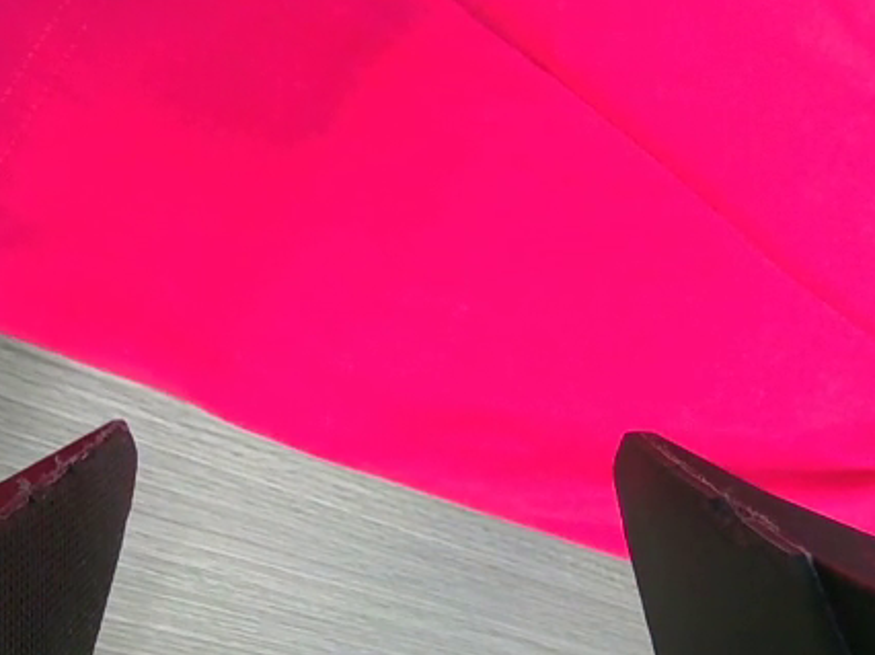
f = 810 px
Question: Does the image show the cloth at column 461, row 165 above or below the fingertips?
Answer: above

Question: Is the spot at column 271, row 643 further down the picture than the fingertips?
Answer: yes

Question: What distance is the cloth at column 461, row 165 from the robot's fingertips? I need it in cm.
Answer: 10.5 centimetres

